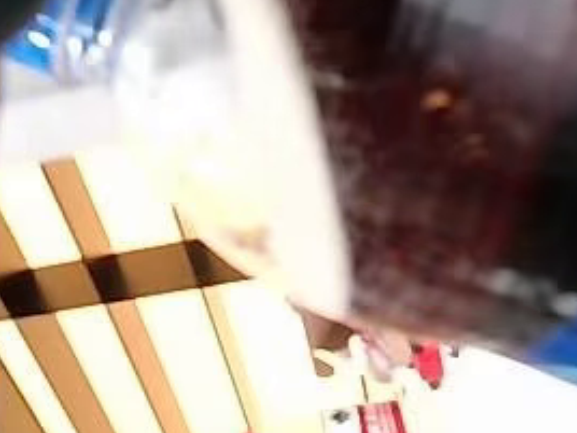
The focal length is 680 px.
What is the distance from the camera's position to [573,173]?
0.111 meters

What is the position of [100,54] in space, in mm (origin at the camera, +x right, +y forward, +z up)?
(-40, 141, 35)

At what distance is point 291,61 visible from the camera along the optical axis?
10.7 cm

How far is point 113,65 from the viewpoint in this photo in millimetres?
136

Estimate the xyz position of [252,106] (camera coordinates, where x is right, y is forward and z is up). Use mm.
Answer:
(-6, 112, 18)

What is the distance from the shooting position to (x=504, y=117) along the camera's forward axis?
0.109 m

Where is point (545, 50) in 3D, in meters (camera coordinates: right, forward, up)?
(0.037, 0.109, 0.025)

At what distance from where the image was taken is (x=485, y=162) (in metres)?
0.110

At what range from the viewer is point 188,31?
0.384 feet

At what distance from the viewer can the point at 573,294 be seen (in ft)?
0.391

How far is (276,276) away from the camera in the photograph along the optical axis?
127 millimetres

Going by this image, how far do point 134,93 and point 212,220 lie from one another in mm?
28

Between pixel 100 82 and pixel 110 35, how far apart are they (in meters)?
0.020

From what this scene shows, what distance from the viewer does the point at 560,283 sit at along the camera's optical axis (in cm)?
11.8
